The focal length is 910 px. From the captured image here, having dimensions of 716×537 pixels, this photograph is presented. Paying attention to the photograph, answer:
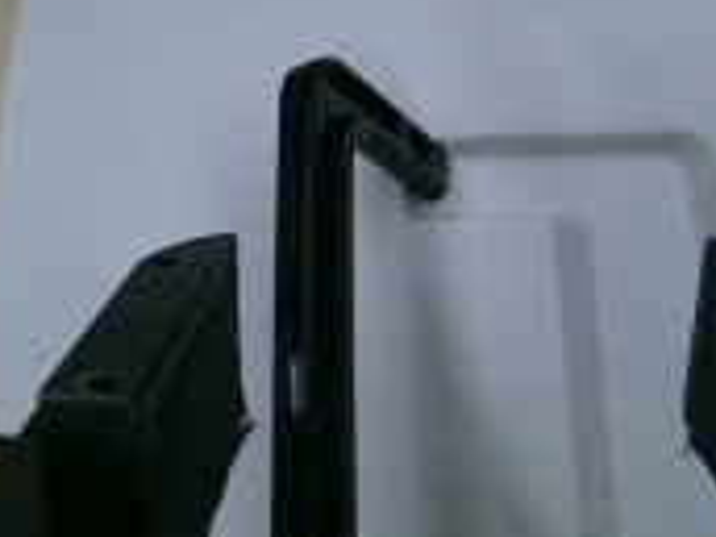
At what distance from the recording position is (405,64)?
181 millimetres

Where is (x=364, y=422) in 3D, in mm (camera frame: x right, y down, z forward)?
(1, 27, 161)

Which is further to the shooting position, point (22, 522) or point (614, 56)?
point (614, 56)

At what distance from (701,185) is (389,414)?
0.246 feet

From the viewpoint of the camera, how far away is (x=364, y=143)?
0.146 metres

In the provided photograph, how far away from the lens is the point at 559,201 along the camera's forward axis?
0.571 ft

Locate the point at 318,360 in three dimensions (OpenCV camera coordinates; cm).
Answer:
(-0.4, 1.0, 10.0)

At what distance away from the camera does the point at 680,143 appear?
17.4 centimetres

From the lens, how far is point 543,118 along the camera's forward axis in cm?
17.6

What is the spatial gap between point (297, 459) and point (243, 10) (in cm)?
11.8

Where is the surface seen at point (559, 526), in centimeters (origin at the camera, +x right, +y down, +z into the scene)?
(3.5, 4.4, 15.5)

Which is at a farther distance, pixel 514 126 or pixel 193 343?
pixel 514 126

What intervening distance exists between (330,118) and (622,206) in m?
0.081

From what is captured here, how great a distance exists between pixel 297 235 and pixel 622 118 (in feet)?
0.316

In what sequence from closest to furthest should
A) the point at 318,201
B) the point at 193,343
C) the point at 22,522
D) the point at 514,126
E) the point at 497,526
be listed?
the point at 22,522
the point at 193,343
the point at 318,201
the point at 497,526
the point at 514,126

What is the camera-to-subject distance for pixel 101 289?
0.172 m

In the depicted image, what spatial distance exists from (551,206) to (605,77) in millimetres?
29

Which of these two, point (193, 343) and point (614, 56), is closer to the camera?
point (193, 343)

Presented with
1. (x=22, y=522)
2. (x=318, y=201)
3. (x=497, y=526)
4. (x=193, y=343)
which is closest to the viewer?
(x=22, y=522)

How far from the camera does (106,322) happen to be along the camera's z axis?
84mm

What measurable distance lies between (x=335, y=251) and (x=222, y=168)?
7.5 cm

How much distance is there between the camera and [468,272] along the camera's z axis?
0.553 ft

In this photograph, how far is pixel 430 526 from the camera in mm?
156
